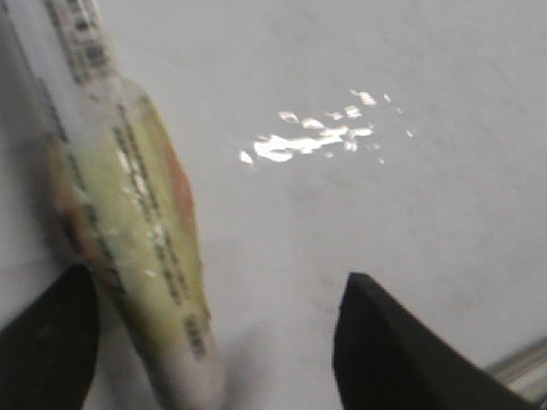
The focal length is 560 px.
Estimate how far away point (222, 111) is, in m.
0.134
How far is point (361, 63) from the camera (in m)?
0.159
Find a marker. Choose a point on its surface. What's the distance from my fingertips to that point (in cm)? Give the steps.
Where the fingertips would meet: at (216, 311), depth ≈ 11.6 cm
Marker: at (125, 220), depth ≈ 9.9 cm
Forward = object depth - fingertip depth = 9.9 - 11.6 = -1.7 cm
Right of the fingertips ≈ -1.6 cm
Down from the fingertips ≈ -2.1 cm
Total distance = √(forward² + right² + down²) = √((-1.7)² + (-1.6)² + (-2.1)²) = 3.1 cm
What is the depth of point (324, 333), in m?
0.154
